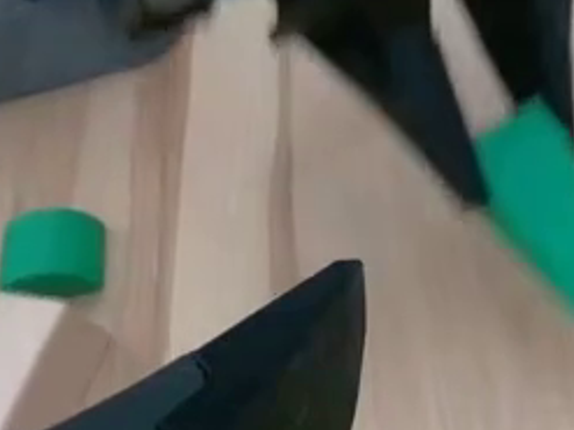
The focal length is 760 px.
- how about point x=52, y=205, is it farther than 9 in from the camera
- yes
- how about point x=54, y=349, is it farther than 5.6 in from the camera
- yes
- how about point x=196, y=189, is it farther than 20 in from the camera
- no
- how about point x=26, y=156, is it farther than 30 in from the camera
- no
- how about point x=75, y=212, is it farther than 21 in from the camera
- no
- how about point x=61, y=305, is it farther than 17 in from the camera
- no
